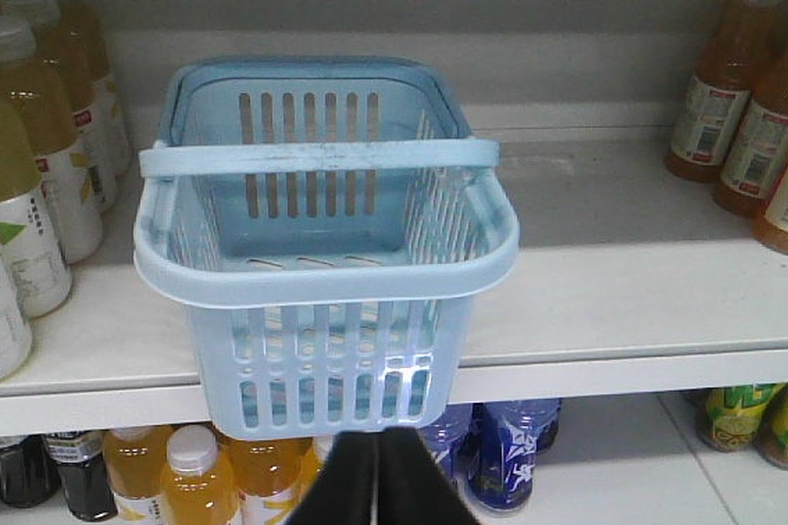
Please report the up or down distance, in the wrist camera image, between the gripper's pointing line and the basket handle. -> Up 2.0cm.
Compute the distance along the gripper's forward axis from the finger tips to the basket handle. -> Approximately 20.7cm.
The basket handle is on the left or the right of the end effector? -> Left.
